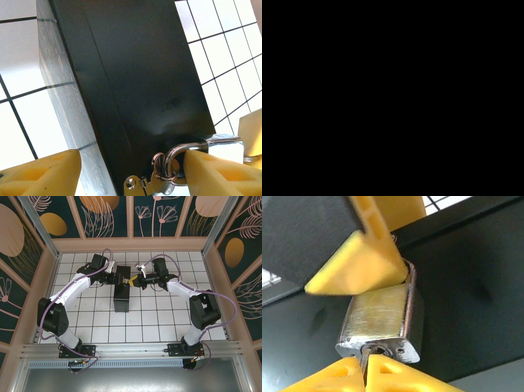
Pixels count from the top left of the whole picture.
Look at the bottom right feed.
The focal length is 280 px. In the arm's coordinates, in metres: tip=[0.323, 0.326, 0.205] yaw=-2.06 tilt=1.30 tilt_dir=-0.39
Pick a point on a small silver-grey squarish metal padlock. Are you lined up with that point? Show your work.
Small silver-grey squarish metal padlock: pixel (381, 312)
Where the gripper would land if lowered vertically: (380, 390)
Gap right in the image: about 0.008 m
Gap up in the image: about 0.020 m
Image right, in the arm's axes = (cos(yaw), sin(yaw)) = (cos(-2.06), sin(-2.06)) = (-0.470, -0.883)
Image up, in the arm's axes = (-sin(yaw), cos(yaw)) = (0.883, -0.470)
Move = gap right * image right + gap up * image up = 0.008 * (-0.470, -0.883) + 0.020 * (0.883, -0.470) = (0.014, -0.016) m
Target = tip + move = (0.323, 0.326) + (0.014, -0.016) = (0.337, 0.310) m
Distance to move = sqrt(0.014^2 + (-0.016)^2) = 0.021 m
Lined up (within 0.02 m)? 0.021 >= 0.02, so no
